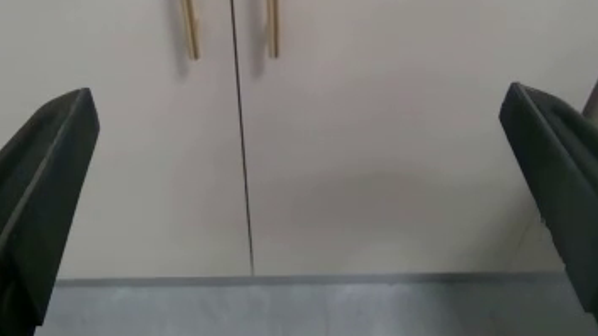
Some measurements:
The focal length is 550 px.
the spot at column 291, row 119 depth from viewpoint: 62.6 centimetres.
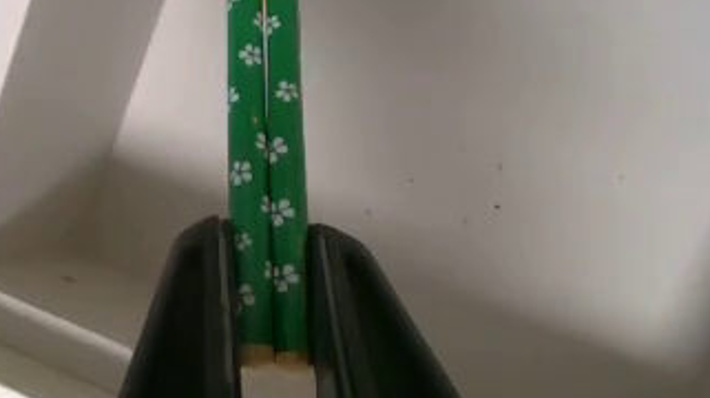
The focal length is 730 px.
the drawer floor at pixel column 573, row 113 depth from viewpoint: 39.9 centimetres.
